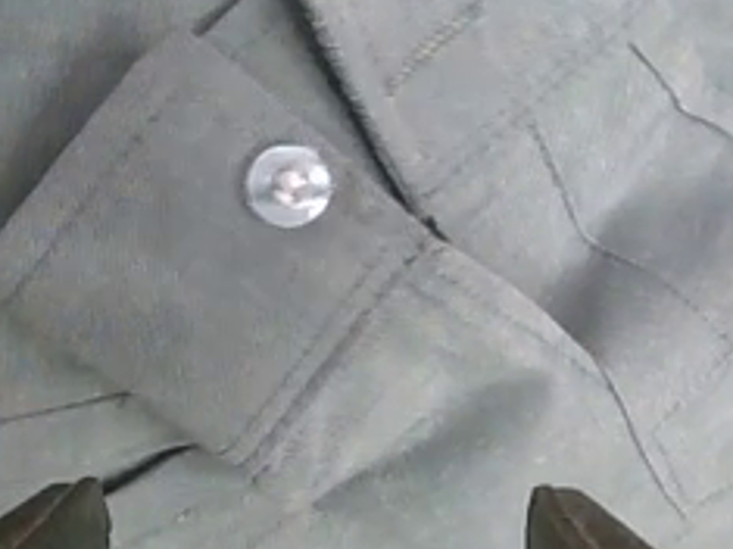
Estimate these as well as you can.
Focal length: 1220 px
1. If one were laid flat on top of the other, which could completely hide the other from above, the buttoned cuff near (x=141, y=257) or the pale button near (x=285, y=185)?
the buttoned cuff
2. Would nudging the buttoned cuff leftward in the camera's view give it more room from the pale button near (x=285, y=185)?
yes
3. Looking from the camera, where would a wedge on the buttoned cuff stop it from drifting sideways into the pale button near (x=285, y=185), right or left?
right
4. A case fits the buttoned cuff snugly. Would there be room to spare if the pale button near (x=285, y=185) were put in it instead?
yes
